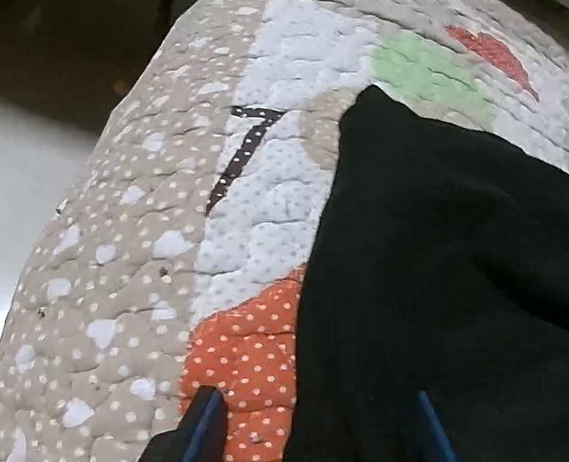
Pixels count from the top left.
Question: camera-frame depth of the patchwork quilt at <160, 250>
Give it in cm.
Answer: 15.0 centimeters.

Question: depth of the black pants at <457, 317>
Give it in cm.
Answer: 13.7 centimeters.

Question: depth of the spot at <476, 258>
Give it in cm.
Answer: 14.8 centimeters.

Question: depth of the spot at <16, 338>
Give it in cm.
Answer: 14.1 centimeters.

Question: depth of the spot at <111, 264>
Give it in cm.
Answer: 15.0 centimeters.

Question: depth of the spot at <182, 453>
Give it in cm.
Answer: 8.3 centimeters.

